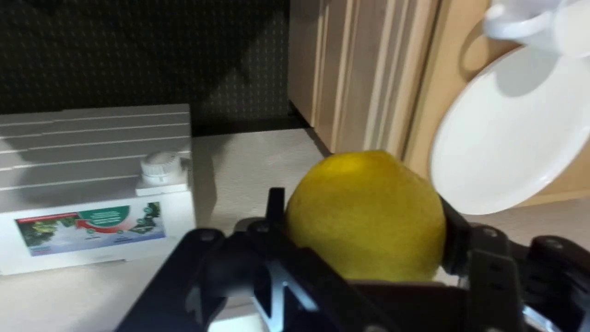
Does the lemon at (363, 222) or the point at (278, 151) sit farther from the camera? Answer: The point at (278, 151).
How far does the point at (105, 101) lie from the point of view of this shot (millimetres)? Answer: Approximately 1035 millimetres.
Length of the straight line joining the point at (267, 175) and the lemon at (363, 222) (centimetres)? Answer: approx 72.8 centimetres
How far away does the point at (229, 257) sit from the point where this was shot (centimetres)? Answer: The point at (229, 257) sits about 11.2 centimetres away.
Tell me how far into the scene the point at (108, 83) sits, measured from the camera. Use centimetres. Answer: The depth is 101.3 centimetres.
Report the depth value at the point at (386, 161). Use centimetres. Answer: Roughly 14.3 centimetres from the viewpoint.
